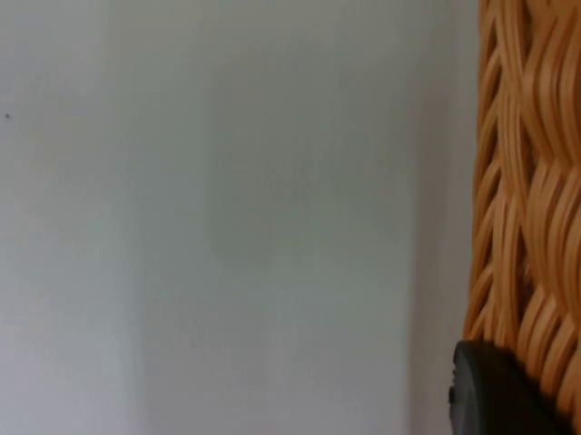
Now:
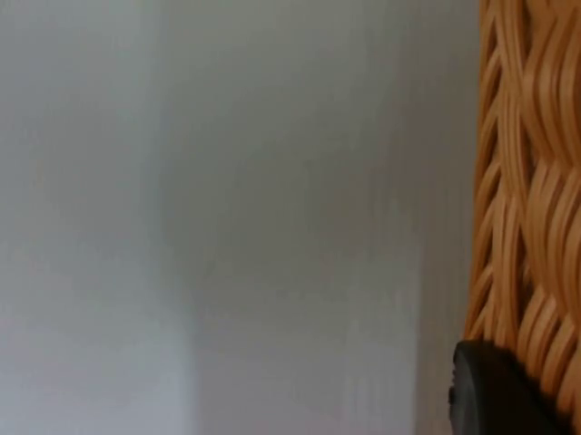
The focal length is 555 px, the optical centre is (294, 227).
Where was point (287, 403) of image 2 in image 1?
[343, 26]
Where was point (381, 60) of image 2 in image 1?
out of view
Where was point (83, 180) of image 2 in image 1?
out of view
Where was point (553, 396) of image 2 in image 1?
on the gripper
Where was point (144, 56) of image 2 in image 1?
out of view
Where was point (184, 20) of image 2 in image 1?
out of view
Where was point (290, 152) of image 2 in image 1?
out of view
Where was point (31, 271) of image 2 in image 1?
out of view
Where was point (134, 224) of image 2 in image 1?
out of view
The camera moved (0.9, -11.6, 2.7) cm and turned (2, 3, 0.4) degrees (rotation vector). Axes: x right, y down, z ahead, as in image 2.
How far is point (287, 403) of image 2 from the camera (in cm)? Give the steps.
Same point in image 1: (343, 26)
Lens distortion: small
With the camera's turn undone = (343, 26) rotated by (-2, -3, -0.4) degrees = (312, 48)
Shift in y = 48 - 403 = -355 px
Pixels from centre = 48 - 227 = -179 px
Depth = (focal length * move down - pixels from centre * move ahead) / shift = (555 * (-11.6) - (-179) * 2.7) / (-355) = (-6438 - (-483.3)) / (-355) = -5954.7 / (-355) = 16.8 cm
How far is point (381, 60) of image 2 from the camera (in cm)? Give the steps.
Same point in image 1: out of view, so can't triangulate
Depth by eye ~ 16.9 cm
